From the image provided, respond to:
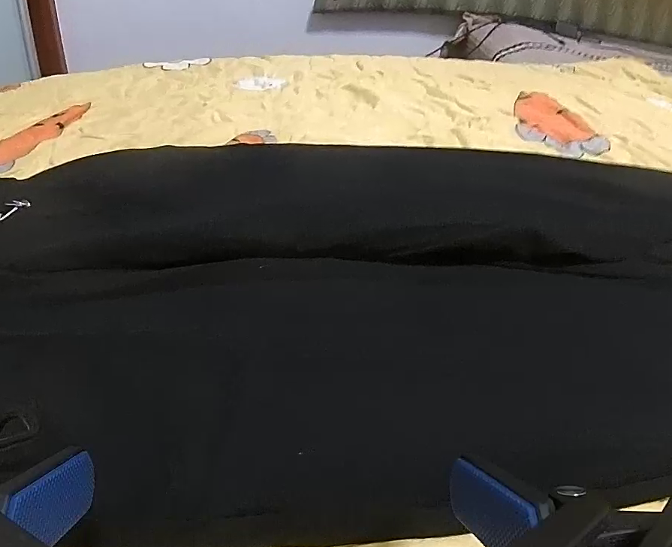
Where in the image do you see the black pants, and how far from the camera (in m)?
(323, 343), 0.263 m

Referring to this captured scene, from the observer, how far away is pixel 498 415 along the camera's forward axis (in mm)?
229

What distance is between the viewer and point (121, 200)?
37.4 centimetres

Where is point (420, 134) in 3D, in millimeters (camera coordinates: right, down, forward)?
(79, -128, 500)

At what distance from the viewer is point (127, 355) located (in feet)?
0.825

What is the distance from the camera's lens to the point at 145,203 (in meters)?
0.371

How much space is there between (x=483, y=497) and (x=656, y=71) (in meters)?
0.907

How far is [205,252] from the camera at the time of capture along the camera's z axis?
321 millimetres

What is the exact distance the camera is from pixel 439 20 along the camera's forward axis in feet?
4.315

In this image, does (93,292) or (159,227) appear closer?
(93,292)

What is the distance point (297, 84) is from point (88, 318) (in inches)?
17.62

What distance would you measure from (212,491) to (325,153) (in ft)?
0.991

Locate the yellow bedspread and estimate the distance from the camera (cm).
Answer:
[361,103], 57.0 cm

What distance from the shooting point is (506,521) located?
103 mm

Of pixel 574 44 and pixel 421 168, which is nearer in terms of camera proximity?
pixel 421 168

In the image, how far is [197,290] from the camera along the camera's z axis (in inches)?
11.52

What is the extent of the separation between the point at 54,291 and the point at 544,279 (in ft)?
0.925

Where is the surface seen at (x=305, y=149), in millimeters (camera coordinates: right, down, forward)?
(-23, -101, 446)
